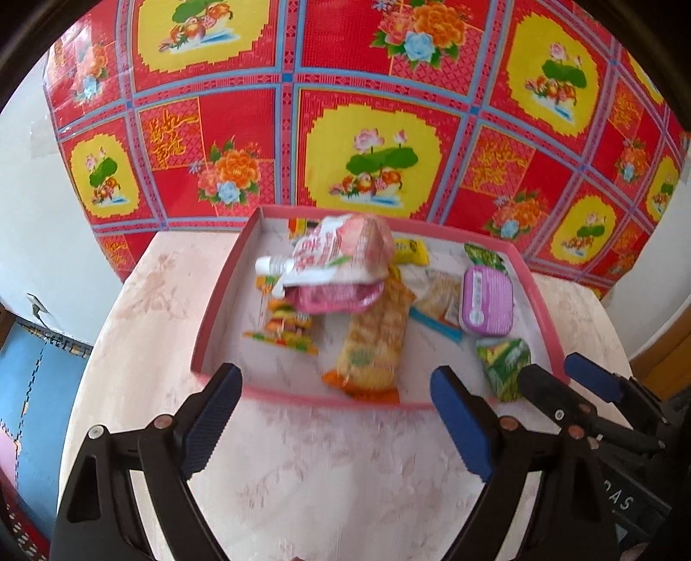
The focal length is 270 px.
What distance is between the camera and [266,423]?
14.7 centimetres

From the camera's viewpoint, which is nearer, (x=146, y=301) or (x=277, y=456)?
(x=277, y=456)

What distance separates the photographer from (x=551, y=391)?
0.309 ft

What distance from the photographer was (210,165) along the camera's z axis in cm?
19.8

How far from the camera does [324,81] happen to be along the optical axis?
14.7 cm

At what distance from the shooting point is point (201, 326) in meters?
0.15

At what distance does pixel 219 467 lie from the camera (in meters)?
0.12

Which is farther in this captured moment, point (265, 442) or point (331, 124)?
point (331, 124)

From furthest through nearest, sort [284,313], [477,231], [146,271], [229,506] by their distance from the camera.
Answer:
[477,231]
[146,271]
[284,313]
[229,506]

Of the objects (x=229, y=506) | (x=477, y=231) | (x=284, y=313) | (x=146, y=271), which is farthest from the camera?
(x=477, y=231)

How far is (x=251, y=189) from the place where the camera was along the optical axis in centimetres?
22.2

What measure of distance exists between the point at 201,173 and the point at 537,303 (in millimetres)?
343

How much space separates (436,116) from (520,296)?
193mm

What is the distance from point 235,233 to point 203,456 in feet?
0.76

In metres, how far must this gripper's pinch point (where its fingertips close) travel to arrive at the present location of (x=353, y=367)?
0.03

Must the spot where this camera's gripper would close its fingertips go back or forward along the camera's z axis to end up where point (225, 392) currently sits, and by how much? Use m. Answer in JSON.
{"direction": "back", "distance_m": 0.040}

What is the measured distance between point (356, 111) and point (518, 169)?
0.16 meters

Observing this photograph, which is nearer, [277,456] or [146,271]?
[277,456]

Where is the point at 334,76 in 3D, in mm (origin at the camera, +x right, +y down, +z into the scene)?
(0, -158, 144)

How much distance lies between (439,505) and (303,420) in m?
0.11

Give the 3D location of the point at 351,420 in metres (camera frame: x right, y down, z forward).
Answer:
(0.011, 0.080, 0.154)

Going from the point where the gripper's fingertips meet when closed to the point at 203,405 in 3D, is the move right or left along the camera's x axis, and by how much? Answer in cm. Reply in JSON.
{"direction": "left", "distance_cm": 4.4}

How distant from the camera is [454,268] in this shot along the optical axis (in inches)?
9.95

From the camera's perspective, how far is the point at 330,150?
19.4 centimetres

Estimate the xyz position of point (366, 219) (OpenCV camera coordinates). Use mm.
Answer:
(22, -51, 176)

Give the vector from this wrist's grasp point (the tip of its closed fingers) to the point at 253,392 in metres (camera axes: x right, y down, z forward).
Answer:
(-0.045, 0.020, 0.005)

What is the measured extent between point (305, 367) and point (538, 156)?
27.8 cm
